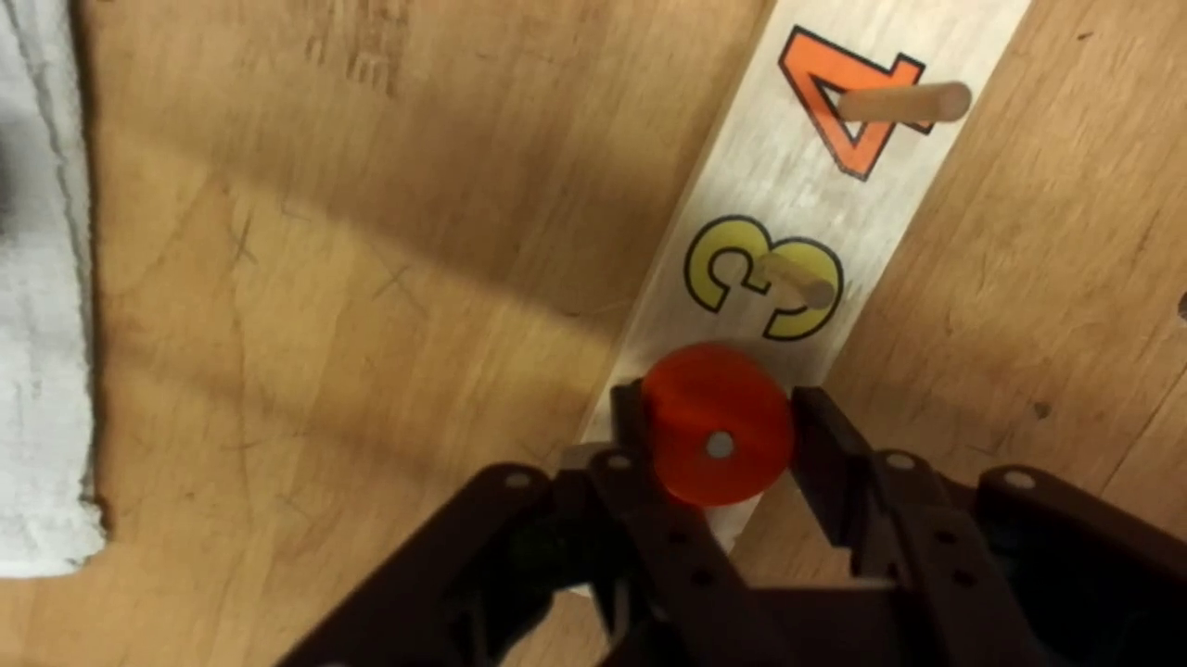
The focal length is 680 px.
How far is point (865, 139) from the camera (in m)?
0.161
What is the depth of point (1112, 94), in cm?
17.2
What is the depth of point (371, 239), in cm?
17.4
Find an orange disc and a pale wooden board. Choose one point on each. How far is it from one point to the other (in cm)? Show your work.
Orange disc: at (719, 410), depth ~ 15.7 cm
Pale wooden board: at (768, 179), depth ~ 16.3 cm
Difference across the image ~ 5.7 cm
Depth difference = 16.3 - 15.7 = 0.6 cm
Distance = sqrt(difference across the image**2 + depth difference**2) = sqrt(5.7**2 + 0.6**2) = 5.7 cm
